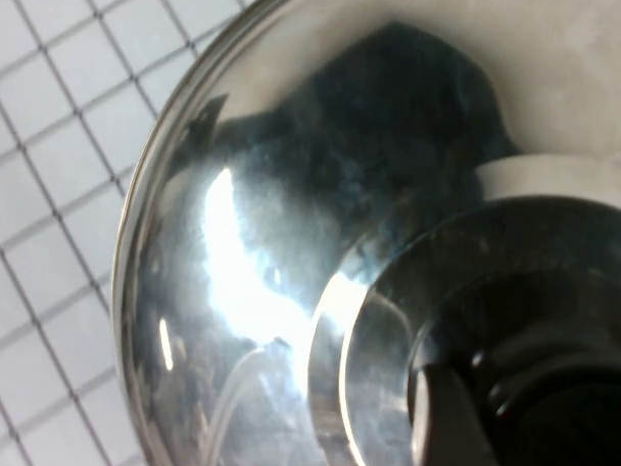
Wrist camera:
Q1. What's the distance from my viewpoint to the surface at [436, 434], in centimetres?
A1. Roughly 8.8 cm.

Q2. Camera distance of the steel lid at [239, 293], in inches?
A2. Roughly 6.1 in.

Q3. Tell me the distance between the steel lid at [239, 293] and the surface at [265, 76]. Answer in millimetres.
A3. Roughly 55 mm.

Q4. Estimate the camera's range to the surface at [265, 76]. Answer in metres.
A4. Roughly 0.157 m.

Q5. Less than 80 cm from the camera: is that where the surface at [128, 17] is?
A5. Yep.

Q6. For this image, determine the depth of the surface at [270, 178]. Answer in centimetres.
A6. Roughly 15.6 cm.

